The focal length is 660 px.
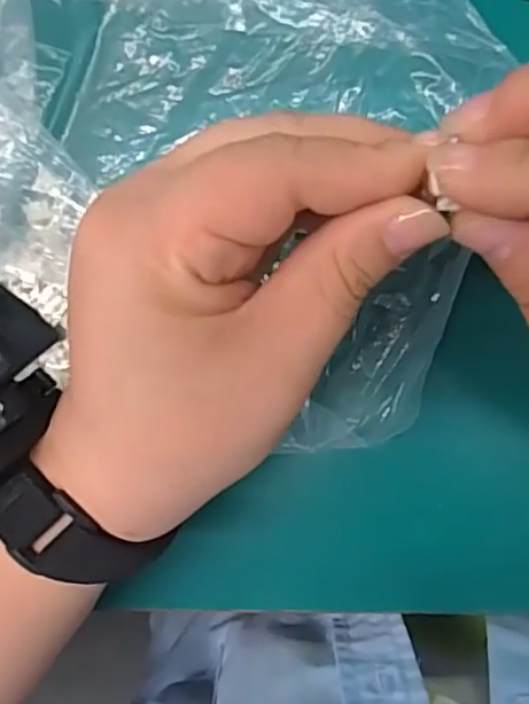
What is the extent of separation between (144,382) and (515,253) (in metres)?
0.09

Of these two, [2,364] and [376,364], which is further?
[376,364]

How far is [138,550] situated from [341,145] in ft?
0.41

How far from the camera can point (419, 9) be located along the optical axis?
0.667 ft

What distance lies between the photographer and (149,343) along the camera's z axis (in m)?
0.15

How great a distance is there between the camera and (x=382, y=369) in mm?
247

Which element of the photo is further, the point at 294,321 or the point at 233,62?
the point at 233,62

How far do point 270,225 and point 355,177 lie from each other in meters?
0.02

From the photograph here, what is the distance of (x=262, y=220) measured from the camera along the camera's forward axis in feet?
0.47

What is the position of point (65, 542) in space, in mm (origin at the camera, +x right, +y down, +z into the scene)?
(-53, 52, 183)

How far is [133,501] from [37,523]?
2.9cm

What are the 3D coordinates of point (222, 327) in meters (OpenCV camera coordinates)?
(-0.009, -0.005, 0.147)

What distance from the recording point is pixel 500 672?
0.720 feet

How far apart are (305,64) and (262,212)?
0.13 metres

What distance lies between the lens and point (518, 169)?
13.1cm

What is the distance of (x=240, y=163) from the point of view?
0.14 m

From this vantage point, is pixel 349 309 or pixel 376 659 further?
pixel 376 659

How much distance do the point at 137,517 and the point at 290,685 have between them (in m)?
0.10

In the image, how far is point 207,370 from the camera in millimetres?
150

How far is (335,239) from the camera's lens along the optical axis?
15.4cm

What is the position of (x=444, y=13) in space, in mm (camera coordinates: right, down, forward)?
(55, -103, 204)
